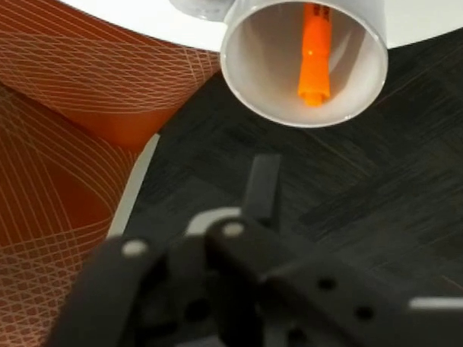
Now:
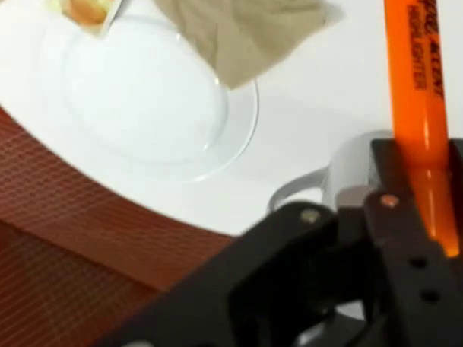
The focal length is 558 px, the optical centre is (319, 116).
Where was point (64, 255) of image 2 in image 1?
out of view
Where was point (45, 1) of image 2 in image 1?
out of view
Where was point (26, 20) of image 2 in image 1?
out of view
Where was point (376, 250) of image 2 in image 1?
on the gripper
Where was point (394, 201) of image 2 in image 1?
on the gripper
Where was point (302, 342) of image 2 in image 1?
on the gripper
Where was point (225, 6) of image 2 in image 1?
out of view
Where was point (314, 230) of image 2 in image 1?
on the gripper
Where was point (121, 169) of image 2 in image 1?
out of view
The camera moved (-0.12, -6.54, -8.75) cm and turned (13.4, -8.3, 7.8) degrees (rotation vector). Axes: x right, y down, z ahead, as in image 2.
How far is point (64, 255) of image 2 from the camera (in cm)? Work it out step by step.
Match in image 1: out of view, so can't triangulate
Estimated depth ≈ 95.3 cm
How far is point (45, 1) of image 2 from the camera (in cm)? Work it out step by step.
Match in image 1: out of view, so can't triangulate
Estimated depth ≈ 42.3 cm
